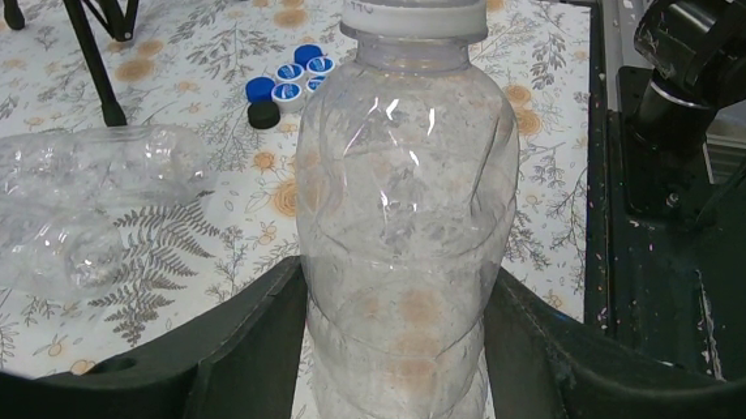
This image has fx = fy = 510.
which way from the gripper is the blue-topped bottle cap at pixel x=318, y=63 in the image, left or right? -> Left.
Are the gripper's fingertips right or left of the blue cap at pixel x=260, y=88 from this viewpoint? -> Right.
